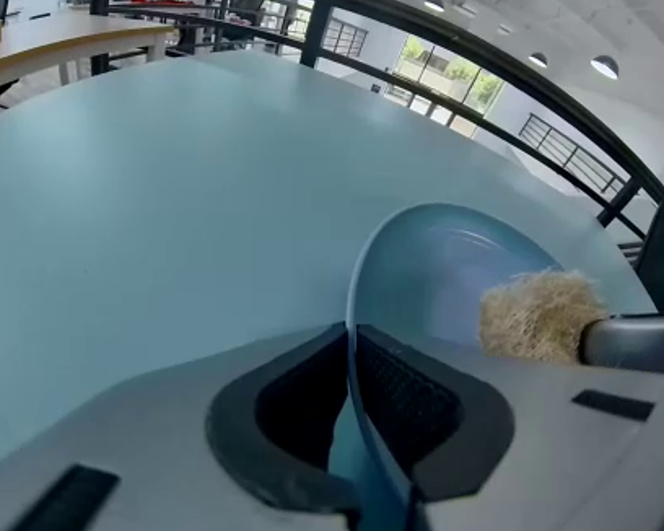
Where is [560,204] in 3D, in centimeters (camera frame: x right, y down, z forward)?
(56.8, -11.8, 44.5)

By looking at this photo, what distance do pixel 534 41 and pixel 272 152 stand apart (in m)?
6.896

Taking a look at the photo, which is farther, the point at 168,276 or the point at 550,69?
the point at 550,69

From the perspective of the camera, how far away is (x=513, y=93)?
3.867 m

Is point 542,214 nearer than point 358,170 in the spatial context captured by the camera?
No

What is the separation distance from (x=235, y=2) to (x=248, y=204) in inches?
156.67

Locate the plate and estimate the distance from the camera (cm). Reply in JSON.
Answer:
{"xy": [448, 271], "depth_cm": 17.4}

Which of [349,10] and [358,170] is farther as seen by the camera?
[349,10]

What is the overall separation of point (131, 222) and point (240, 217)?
0.073 meters

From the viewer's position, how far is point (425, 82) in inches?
183.69

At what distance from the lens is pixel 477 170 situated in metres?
0.372

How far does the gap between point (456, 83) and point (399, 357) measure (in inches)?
270.22

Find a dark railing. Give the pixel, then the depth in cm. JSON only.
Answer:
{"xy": [487, 59], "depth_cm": 46.4}

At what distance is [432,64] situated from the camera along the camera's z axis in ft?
14.048

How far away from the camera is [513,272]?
190 mm

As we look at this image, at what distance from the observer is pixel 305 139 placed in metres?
0.256

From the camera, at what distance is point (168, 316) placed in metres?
0.115

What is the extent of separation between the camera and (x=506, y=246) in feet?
0.642

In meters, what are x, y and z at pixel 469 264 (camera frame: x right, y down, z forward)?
(0.112, 0.003, 0.184)
